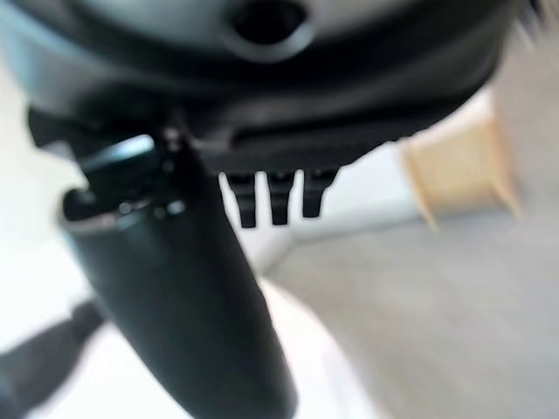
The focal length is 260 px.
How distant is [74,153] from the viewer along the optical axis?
53 mm

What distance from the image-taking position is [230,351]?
0.07m

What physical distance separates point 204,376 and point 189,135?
57 millimetres

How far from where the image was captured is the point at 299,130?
0.193ft

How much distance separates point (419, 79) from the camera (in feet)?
0.16

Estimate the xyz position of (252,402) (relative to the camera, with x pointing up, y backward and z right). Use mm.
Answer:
(-50, -71, -7)

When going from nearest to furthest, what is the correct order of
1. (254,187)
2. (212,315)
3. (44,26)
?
(44,26) → (212,315) → (254,187)

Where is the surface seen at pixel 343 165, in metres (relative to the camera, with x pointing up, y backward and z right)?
(0.016, -0.079, 0.020)

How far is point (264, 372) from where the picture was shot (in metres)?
0.07

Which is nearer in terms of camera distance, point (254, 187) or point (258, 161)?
point (258, 161)

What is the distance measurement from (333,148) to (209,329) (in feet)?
0.17

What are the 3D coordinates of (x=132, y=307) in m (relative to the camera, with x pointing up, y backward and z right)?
(-0.019, -0.057, -0.032)

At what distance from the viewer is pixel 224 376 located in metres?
0.07

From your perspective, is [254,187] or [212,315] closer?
[212,315]

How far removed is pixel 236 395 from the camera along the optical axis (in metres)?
0.07

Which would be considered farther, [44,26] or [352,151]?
[352,151]

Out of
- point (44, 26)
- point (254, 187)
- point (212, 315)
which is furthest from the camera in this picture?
point (254, 187)

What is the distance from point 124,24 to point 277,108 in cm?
2.7

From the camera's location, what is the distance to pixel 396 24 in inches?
1.61

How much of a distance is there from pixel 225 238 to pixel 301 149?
0.096 ft

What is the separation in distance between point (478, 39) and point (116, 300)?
8.4cm

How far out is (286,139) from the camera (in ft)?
0.20

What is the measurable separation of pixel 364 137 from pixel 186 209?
0.04 meters
